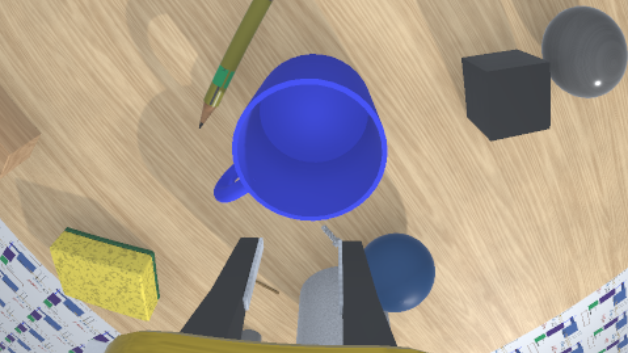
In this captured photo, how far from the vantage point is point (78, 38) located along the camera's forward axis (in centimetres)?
24.3

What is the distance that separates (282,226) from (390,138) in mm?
119

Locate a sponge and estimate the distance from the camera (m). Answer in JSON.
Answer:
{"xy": [106, 273], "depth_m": 0.308}

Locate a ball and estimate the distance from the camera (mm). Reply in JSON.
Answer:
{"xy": [400, 270], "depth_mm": 264}

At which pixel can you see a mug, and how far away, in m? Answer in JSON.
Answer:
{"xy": [307, 142], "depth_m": 0.276}

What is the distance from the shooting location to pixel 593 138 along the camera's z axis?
267 mm

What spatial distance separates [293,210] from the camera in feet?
0.728

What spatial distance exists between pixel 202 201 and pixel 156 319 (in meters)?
0.193

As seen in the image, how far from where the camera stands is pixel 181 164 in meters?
0.293

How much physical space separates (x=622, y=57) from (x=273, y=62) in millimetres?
242

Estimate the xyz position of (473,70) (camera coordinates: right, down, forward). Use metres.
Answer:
(0.106, -0.070, 0.224)

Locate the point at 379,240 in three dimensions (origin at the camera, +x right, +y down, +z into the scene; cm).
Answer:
(5.2, 5.2, 29.0)

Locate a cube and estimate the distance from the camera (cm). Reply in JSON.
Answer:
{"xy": [508, 93], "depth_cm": 20.8}

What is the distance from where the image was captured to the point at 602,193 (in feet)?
0.963

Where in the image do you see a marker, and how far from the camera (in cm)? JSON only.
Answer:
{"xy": [239, 46], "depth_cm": 23.5}

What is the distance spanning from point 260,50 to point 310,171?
0.094 metres

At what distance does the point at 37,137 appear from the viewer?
0.278 m

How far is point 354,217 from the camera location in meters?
0.311

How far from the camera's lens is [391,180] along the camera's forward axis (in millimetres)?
293

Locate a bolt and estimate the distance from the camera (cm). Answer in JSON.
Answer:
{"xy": [331, 235], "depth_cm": 31.3}
